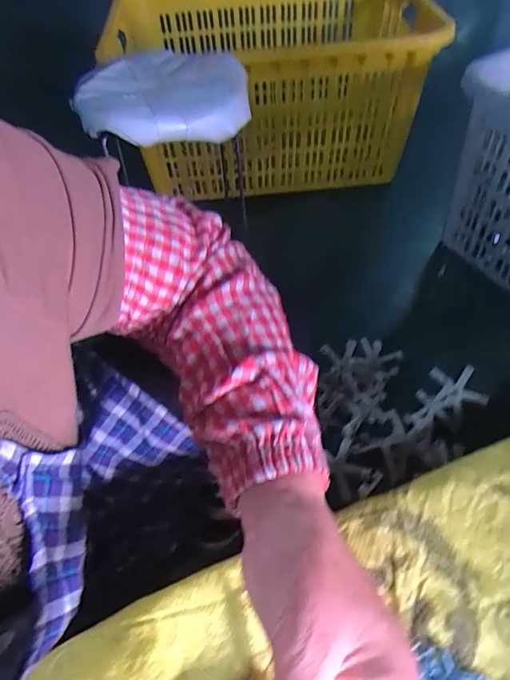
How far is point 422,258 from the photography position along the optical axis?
45.38 inches

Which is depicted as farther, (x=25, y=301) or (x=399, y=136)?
(x=399, y=136)

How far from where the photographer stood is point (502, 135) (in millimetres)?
858

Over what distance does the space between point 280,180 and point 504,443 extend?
1018mm

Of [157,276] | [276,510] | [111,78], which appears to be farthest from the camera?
[111,78]

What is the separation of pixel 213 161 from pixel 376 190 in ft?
1.51

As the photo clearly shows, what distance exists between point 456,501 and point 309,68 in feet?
3.01

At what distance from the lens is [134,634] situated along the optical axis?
31.4cm

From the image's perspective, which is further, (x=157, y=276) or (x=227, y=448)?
(x=157, y=276)

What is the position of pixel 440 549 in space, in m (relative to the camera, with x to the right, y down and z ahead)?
(0.144, 0.162, 0.346)

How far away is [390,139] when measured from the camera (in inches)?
46.64

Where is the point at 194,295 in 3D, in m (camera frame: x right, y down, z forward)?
(-0.043, -0.032, 0.318)

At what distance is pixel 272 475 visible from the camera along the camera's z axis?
245mm

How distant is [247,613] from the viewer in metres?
0.32

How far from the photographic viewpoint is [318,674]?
0.605 feet

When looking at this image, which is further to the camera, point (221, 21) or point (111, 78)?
point (221, 21)

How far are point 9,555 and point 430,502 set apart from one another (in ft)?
0.98

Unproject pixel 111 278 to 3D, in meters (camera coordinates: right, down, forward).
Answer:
(-0.088, -0.037, 0.274)

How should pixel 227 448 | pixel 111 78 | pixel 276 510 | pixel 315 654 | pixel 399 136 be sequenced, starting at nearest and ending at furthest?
pixel 315 654 → pixel 276 510 → pixel 227 448 → pixel 111 78 → pixel 399 136

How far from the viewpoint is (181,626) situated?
318 mm

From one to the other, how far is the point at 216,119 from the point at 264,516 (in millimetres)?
641

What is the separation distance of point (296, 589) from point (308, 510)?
0.04 meters

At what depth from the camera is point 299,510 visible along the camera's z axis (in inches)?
9.06
